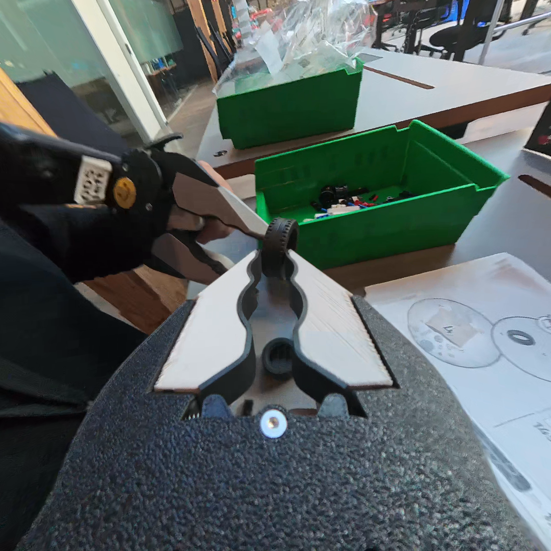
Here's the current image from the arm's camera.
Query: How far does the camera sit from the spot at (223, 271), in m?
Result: Roughly 0.188 metres.
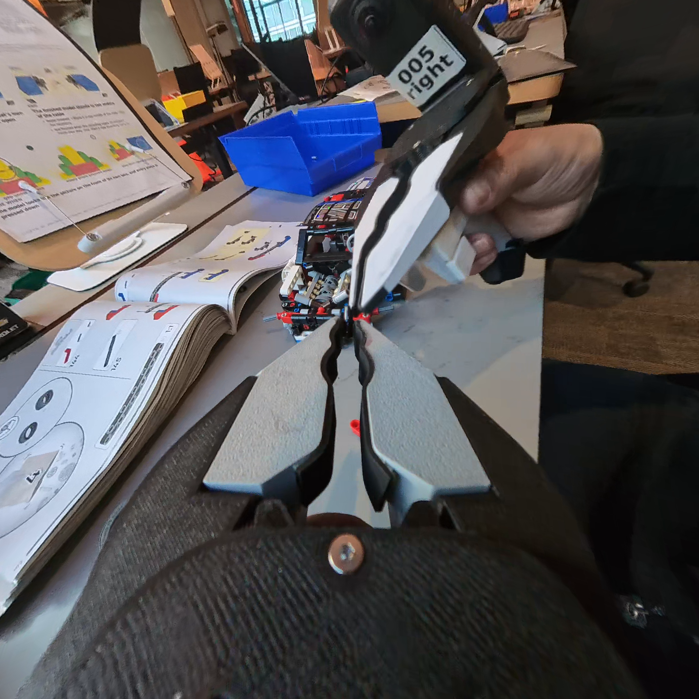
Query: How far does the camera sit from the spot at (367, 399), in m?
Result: Roughly 0.087 metres.
